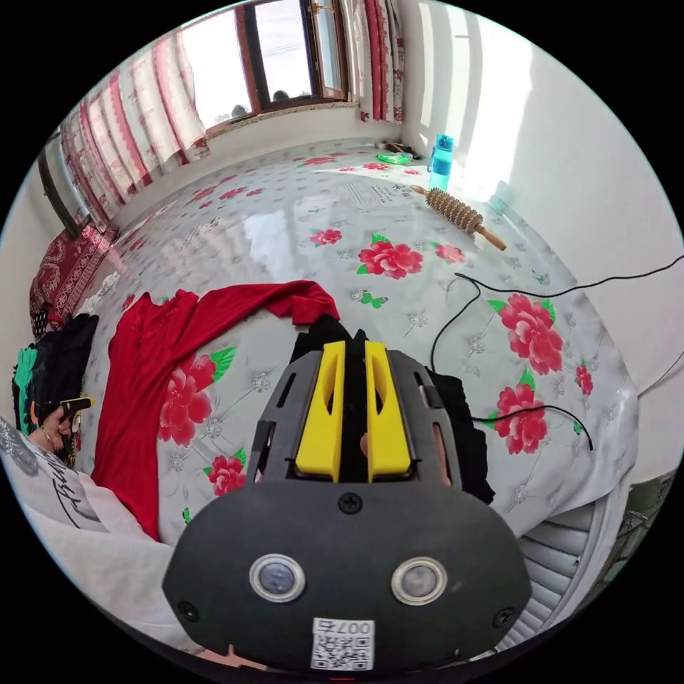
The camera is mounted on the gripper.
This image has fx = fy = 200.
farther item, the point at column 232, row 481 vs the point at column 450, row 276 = point at column 450, row 276
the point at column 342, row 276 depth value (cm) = 55.5
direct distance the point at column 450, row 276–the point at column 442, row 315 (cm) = 17.0
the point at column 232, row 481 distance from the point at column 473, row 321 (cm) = 69.9
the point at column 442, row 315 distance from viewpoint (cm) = 48.1
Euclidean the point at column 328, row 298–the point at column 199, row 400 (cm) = 41.6
